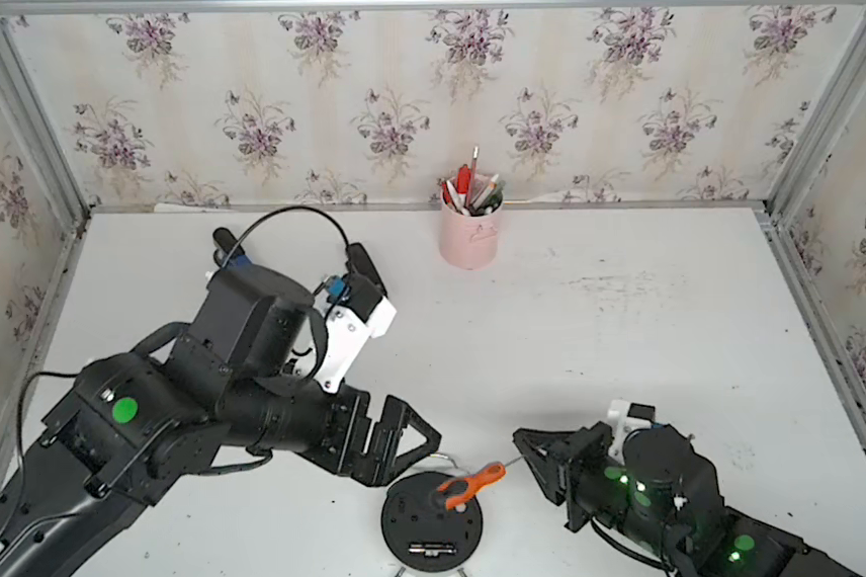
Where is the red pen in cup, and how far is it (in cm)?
(464, 173), 109.6 cm
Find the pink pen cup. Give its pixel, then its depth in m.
(469, 227), 1.085 m
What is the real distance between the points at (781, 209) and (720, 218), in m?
0.11
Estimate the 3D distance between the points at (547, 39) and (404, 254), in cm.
38.3
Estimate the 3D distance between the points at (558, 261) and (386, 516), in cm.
51.2
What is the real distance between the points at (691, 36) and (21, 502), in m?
1.01
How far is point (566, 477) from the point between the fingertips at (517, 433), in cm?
10.2
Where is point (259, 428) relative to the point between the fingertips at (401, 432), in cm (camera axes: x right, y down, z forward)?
-9.8, -2.9, -12.4
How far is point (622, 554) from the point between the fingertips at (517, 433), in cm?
17.2
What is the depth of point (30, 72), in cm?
106.1
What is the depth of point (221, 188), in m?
1.24
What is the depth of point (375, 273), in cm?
110.1
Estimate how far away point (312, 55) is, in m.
1.06
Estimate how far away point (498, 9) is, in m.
1.03
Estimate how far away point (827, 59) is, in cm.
106.4
